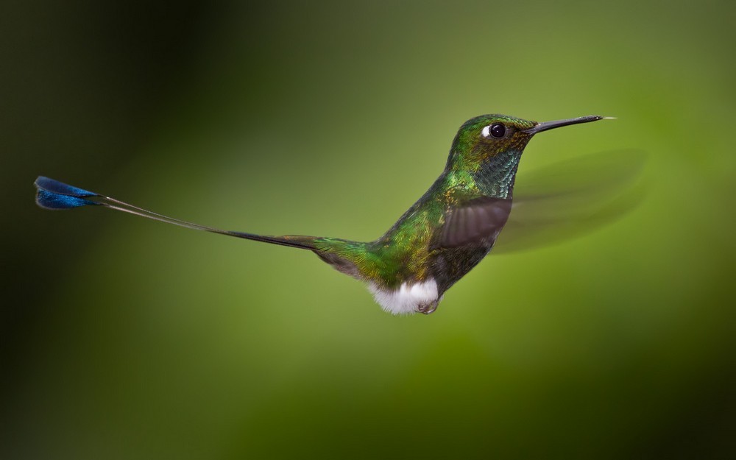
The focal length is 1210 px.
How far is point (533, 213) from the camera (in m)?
0.216
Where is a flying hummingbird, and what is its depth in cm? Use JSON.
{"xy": [419, 230], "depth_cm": 24.0}
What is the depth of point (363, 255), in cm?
24.5
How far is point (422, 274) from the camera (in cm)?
23.7
